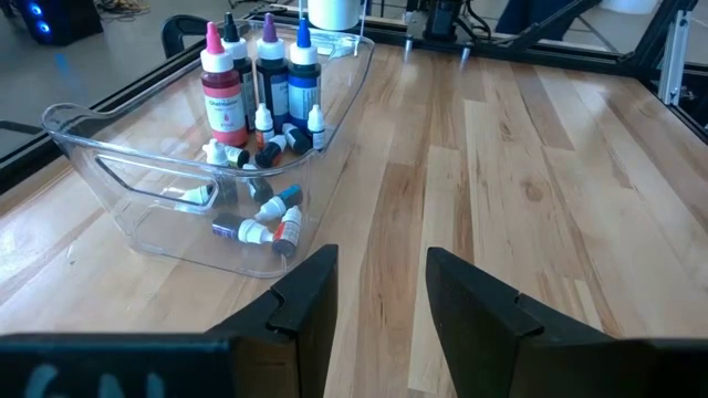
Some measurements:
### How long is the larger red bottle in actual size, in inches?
It's about 4.5 inches long.

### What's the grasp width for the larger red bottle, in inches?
Around 1.3 inches, I'd say.

